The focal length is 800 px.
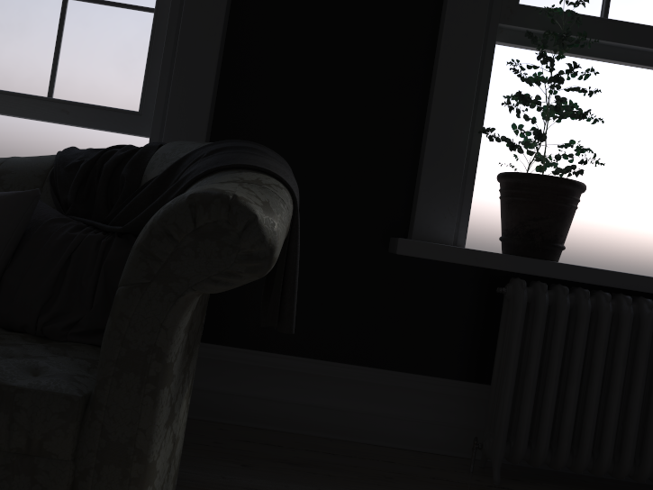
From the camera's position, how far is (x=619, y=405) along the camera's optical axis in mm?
3209

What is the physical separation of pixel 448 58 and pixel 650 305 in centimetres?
132

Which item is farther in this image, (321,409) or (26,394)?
(321,409)

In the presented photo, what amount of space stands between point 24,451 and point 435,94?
2237 mm

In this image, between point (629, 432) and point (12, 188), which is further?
point (629, 432)

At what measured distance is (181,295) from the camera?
1.85 m

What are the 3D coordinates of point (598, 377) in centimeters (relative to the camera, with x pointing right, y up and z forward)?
(109, -53, 320)

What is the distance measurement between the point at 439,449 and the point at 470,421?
7.4 inches

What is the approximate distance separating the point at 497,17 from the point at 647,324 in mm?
1436

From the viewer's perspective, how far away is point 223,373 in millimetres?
3517

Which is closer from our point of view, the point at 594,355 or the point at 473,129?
the point at 594,355

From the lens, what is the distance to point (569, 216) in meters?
3.30

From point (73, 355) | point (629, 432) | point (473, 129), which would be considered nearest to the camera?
point (73, 355)

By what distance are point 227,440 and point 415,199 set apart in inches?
50.4

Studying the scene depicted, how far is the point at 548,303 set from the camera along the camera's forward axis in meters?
3.20

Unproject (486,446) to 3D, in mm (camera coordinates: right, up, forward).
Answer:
(655, -821, 3279)

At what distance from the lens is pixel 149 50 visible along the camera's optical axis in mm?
3453

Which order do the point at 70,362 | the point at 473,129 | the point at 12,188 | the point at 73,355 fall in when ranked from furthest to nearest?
the point at 473,129, the point at 12,188, the point at 73,355, the point at 70,362

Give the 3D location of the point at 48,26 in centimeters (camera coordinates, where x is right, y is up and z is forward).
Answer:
(-121, 95, 346)

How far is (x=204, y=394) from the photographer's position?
3.50 metres

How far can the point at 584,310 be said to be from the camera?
3.20m

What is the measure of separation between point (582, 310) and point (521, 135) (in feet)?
2.69

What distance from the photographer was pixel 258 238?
1.84 m
